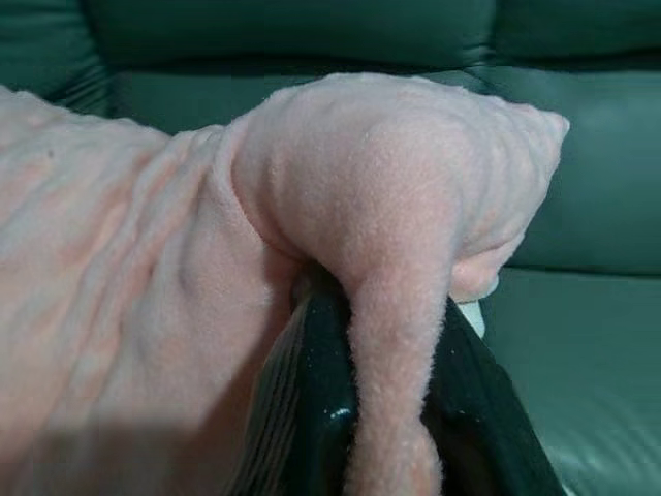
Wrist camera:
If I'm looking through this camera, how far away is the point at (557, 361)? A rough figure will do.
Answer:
Around 49 cm.
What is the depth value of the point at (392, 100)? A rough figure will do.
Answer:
Around 9 cm.
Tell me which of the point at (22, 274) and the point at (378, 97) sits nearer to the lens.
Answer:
The point at (378, 97).
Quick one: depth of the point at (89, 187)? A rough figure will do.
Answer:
Around 14 cm.
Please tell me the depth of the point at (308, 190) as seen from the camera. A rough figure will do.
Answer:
Around 8 cm.
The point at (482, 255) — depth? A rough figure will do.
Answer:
Around 12 cm.
